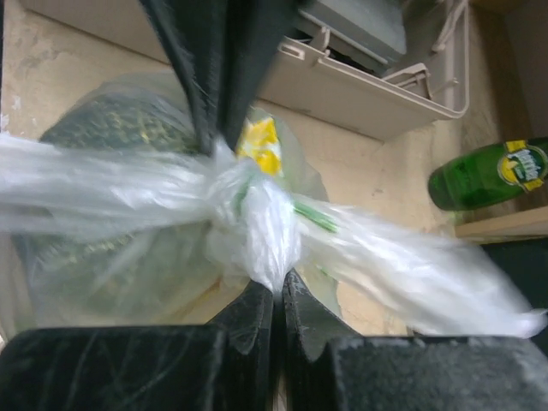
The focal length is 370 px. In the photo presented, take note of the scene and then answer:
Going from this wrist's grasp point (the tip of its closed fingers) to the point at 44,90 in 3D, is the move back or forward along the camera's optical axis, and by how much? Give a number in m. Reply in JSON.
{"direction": "forward", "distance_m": 0.177}

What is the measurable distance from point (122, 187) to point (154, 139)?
2.9cm

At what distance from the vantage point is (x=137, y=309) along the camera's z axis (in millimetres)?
151

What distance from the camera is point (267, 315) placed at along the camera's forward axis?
0.09 m

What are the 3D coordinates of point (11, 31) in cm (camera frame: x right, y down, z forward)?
(-22.7, -15.0, 32.6)

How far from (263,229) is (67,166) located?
75 millimetres

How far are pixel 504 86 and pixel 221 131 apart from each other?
61.1 centimetres

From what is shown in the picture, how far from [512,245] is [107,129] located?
1.739ft

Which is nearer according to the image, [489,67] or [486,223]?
[486,223]

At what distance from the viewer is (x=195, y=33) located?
110mm

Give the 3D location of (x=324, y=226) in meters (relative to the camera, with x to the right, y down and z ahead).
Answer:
(0.019, 0.008, 0.141)

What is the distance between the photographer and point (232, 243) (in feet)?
0.43

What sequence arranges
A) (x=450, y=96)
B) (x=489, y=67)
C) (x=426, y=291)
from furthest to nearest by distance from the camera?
1. (x=489, y=67)
2. (x=450, y=96)
3. (x=426, y=291)

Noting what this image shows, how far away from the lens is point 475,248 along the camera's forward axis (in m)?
0.47

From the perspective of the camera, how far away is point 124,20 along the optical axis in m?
0.32

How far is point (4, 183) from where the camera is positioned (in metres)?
0.12

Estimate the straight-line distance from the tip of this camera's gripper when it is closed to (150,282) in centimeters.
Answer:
5.2

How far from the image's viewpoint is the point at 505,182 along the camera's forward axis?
0.38 meters

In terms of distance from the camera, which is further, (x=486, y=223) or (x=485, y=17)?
(x=485, y=17)

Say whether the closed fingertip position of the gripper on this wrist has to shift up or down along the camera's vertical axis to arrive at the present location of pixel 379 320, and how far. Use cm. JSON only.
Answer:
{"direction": "down", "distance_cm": 9.7}

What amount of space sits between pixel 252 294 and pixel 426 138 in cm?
45.4

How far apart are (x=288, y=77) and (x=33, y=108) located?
221 millimetres

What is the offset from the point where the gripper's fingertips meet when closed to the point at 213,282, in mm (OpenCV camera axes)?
(-26, 2, 1)

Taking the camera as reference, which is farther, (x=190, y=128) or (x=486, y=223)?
(x=486, y=223)

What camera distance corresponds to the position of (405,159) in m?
0.47

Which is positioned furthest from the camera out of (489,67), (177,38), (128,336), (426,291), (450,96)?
(489,67)

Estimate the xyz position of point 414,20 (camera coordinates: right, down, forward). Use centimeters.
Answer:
(17.1, -22.5, 44.6)
